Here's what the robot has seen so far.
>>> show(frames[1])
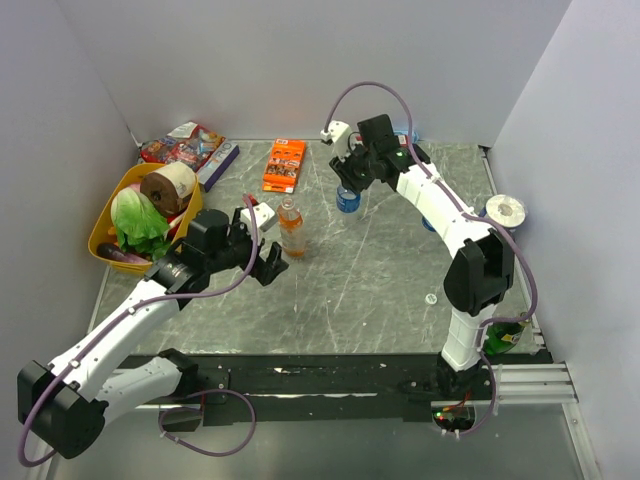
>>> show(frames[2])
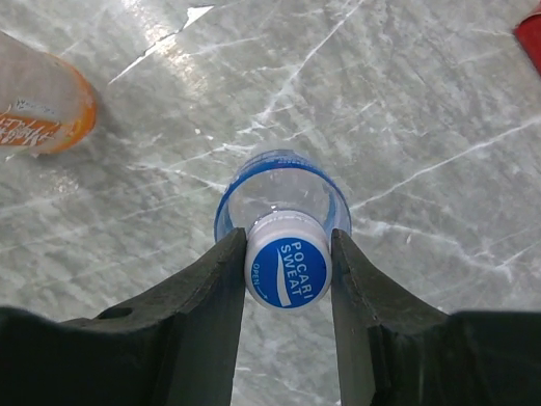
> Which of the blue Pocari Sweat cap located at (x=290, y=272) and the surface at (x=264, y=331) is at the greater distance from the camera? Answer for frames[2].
surface at (x=264, y=331)
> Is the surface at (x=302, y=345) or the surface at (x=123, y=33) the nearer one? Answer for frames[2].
surface at (x=123, y=33)
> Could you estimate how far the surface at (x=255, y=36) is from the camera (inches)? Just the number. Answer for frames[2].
12.8
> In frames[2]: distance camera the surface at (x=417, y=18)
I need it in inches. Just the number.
13.2
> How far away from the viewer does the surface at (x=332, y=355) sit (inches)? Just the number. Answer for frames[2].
14.6
